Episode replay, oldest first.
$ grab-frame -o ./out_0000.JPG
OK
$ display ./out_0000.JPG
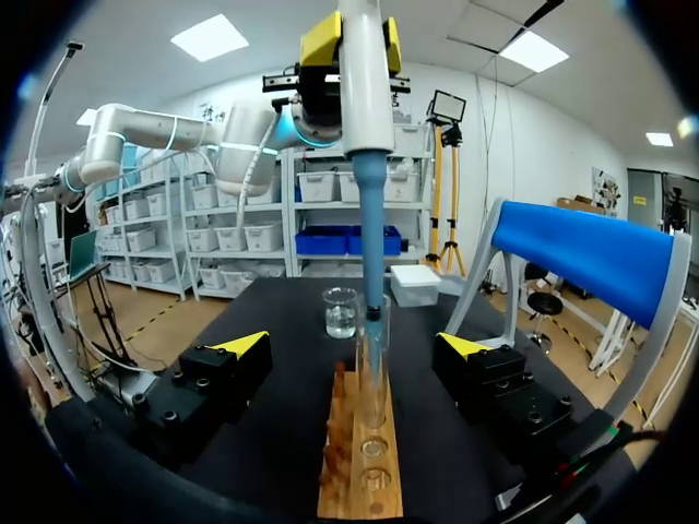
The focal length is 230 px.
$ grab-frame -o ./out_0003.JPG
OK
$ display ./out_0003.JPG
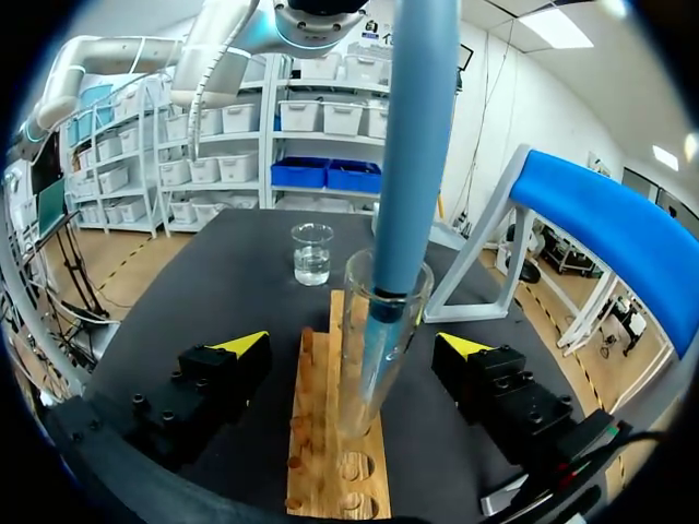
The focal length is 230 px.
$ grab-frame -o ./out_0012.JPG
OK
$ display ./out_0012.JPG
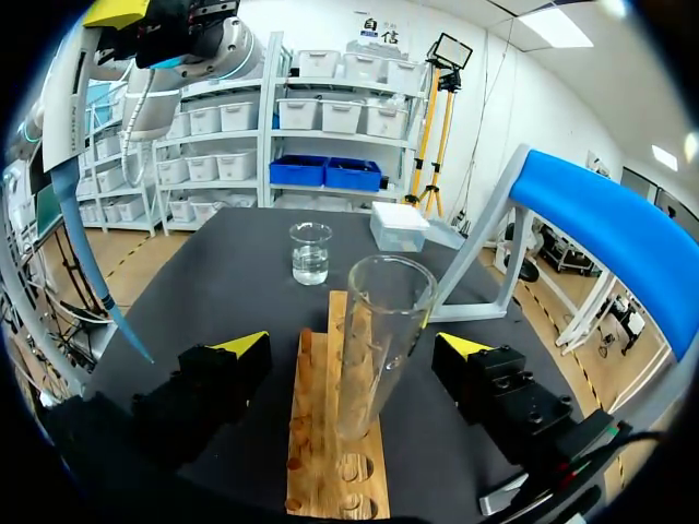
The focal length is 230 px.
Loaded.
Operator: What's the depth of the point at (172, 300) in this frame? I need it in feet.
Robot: Roughly 0.9 feet.
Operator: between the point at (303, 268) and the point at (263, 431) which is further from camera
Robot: The point at (303, 268).
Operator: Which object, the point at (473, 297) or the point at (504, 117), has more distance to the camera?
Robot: The point at (504, 117).
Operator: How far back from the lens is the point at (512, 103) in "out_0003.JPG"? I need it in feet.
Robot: Roughly 5.8 feet.
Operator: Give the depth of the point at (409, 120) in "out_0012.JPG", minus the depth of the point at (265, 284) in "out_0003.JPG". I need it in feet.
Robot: 4.8 feet.
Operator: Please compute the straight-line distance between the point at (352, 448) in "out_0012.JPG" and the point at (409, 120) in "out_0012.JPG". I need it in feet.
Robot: Roughly 7.3 feet.
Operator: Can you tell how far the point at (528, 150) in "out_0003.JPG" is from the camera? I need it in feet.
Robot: Roughly 0.6 feet.
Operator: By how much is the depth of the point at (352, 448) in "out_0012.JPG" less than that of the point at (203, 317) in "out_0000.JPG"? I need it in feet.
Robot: 5.5 feet.
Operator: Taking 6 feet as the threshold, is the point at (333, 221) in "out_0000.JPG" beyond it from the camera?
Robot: Yep.
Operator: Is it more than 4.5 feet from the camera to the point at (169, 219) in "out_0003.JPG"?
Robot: Yep.
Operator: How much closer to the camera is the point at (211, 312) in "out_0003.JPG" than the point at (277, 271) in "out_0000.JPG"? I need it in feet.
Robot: 5.9 feet.
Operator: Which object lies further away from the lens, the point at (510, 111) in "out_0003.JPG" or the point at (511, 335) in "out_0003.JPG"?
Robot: The point at (510, 111) in "out_0003.JPG".
